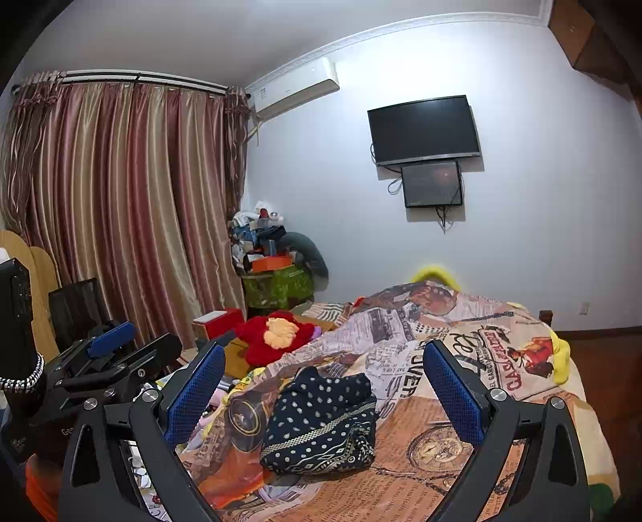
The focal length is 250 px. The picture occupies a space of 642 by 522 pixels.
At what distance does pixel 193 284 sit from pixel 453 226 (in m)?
1.929

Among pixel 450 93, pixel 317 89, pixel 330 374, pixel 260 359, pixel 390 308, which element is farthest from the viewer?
pixel 317 89

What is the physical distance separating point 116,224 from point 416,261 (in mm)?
2102

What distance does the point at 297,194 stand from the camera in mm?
2022

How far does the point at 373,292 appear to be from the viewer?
1.872 m

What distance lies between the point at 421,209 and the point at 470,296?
860 mm

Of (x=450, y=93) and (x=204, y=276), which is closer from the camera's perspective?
(x=450, y=93)

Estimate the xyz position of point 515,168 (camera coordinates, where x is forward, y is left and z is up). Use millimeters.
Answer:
(1112, -1217, 651)

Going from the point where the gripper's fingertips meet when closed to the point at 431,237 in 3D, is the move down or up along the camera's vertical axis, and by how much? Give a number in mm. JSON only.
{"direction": "up", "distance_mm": 259}

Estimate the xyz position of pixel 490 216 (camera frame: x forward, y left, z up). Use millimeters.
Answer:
(1294, -1073, 347)

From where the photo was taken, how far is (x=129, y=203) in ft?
4.143

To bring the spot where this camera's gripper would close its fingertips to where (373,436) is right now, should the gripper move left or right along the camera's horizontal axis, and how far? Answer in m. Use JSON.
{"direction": "right", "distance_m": 0.083}

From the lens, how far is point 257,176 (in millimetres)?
2211

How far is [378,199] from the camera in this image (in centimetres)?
167.9

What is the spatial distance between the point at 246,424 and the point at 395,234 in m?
1.531

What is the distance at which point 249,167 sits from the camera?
88.47 inches

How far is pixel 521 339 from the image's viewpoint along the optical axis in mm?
515

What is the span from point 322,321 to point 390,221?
93.0cm

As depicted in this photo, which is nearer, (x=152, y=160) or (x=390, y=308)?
(x=390, y=308)

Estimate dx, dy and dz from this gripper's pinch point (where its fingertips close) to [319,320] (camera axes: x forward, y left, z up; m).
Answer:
(1.027, 0.020, -0.199)

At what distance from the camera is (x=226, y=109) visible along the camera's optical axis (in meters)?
1.886

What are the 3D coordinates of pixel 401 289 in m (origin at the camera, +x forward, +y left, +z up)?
(0.998, -0.324, -0.077)

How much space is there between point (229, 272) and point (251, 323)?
117.0 cm

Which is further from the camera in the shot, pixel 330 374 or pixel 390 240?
pixel 390 240

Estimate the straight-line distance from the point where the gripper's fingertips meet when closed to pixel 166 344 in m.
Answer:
0.102

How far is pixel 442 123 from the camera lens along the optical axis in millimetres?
1243

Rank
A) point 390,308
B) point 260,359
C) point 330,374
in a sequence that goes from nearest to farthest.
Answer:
point 330,374 → point 260,359 → point 390,308
